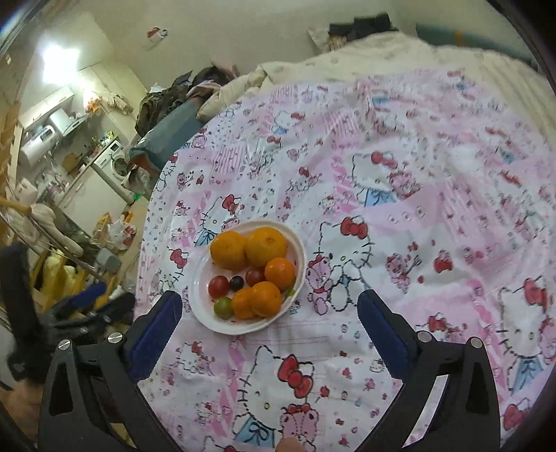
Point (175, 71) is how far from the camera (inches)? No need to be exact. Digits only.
45
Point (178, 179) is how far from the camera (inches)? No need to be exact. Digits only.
22
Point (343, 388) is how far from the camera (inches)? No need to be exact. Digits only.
7
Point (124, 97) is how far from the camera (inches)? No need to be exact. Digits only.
82
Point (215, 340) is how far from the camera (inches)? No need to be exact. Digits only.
11
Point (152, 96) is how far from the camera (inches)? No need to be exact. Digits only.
30
